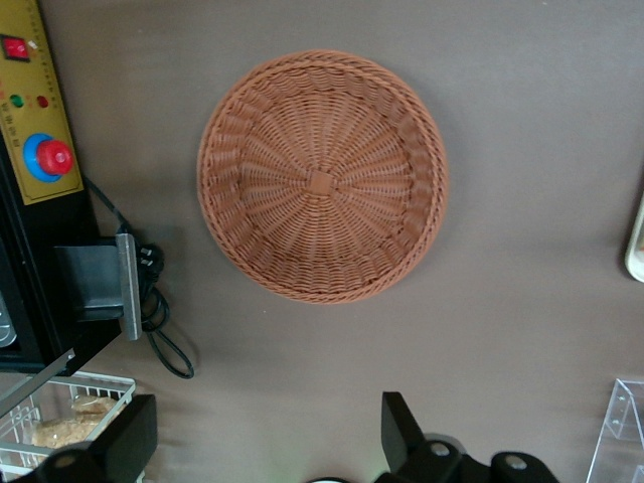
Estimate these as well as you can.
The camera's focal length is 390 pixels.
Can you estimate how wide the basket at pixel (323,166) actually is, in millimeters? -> 287mm.
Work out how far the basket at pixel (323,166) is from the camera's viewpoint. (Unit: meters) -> 0.479m.
